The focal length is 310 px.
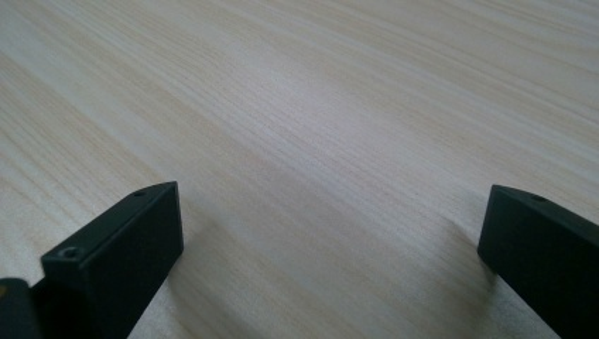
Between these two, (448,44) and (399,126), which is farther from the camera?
(448,44)

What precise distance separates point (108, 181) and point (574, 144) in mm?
169

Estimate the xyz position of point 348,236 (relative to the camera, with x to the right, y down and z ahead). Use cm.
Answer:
(1.6, 2.1, 9.8)

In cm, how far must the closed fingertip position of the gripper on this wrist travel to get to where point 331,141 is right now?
1.7

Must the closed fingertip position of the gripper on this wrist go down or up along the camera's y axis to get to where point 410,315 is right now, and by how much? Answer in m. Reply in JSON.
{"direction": "down", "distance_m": 0.035}

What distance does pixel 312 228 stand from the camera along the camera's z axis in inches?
3.90

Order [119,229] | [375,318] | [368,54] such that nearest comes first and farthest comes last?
[119,229] < [375,318] < [368,54]

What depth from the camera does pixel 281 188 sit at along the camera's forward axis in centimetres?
10.5

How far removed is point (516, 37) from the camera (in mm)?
139

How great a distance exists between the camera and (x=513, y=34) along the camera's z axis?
5.50 inches

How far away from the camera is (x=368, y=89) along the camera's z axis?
4.92 inches

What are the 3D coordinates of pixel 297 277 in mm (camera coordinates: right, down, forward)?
(0, 33, 92)

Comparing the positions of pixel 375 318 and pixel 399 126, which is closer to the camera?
pixel 375 318

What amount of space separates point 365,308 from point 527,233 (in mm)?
46

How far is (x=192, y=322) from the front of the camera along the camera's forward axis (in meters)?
0.087

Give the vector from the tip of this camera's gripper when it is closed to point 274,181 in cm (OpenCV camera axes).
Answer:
(-1.7, -0.2, -0.6)

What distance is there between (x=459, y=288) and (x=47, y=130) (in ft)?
0.509

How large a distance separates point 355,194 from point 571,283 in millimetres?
58

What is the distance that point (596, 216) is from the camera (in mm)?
100

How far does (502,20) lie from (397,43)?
5.4 centimetres

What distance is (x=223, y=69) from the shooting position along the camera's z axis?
130 mm

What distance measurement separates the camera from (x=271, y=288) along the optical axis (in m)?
0.091

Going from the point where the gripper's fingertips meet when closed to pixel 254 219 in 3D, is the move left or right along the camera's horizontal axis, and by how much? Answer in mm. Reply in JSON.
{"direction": "left", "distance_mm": 23}

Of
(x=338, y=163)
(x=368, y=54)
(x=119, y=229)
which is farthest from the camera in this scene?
(x=368, y=54)

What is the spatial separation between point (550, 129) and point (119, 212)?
14.5cm

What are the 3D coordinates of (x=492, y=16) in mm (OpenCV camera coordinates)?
(92, -73, 145)
